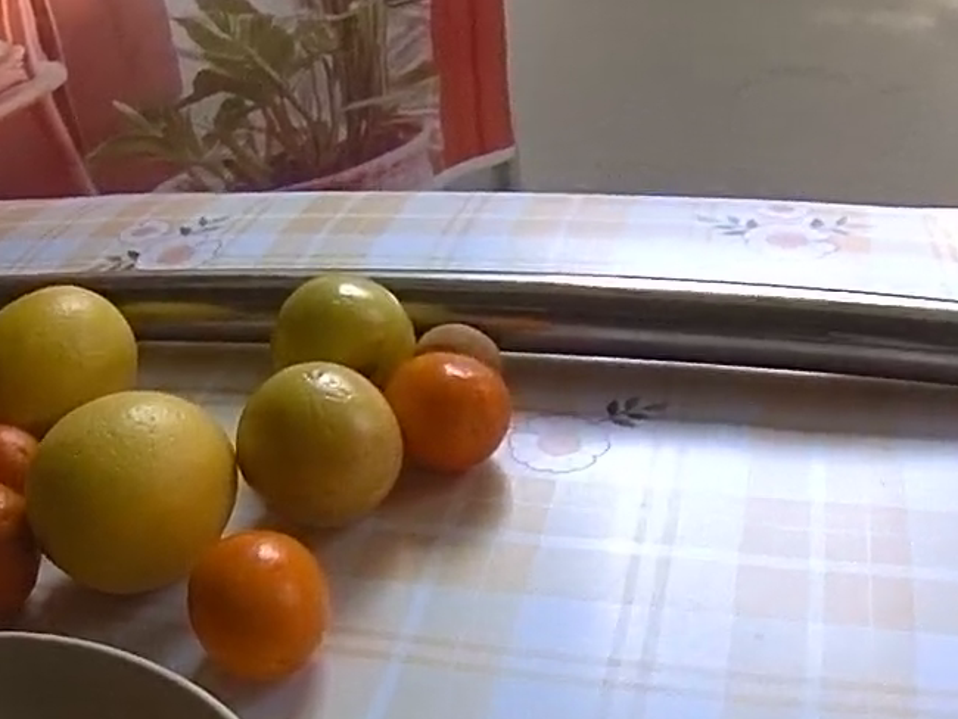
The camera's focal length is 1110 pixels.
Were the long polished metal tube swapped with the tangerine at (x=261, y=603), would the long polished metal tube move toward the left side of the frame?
Yes.
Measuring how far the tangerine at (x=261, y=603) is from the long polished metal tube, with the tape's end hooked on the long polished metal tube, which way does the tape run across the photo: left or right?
Left.
